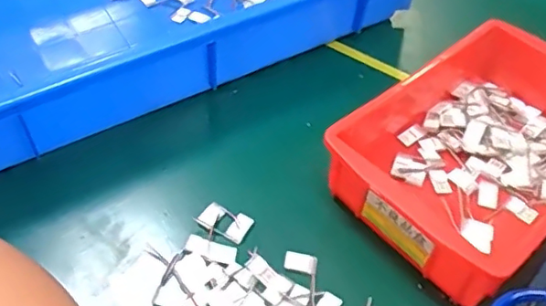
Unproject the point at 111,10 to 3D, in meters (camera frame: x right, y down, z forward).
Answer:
(-0.158, -0.139, 0.524)

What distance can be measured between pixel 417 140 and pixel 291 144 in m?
0.096

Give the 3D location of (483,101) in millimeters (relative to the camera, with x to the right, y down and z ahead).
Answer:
(163, -41, 445)

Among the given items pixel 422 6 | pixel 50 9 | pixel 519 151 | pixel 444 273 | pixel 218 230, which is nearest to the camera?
pixel 444 273

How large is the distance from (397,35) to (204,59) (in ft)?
0.692

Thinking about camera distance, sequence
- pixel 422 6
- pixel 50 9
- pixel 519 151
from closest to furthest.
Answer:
1. pixel 519 151
2. pixel 50 9
3. pixel 422 6

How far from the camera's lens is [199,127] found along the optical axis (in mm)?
441

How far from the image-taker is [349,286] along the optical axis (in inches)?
14.21

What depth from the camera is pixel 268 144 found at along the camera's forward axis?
1.455 feet

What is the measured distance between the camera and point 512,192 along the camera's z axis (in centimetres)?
40.3

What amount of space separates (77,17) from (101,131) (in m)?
0.155

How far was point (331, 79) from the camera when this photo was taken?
19.31 inches

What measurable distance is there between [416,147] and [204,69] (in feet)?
0.564

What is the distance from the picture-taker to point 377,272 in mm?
367

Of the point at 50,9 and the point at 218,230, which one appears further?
the point at 50,9

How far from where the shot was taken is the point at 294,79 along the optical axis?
19.29 inches

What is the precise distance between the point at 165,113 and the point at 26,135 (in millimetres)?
111

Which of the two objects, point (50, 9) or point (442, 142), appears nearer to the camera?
point (442, 142)

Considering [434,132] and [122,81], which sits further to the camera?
[434,132]

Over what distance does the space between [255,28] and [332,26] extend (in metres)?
0.092

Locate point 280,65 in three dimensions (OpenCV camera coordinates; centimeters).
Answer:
(0.6, -7.8, 49.1)

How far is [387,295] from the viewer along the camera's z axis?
1.179 ft

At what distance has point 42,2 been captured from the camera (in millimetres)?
515
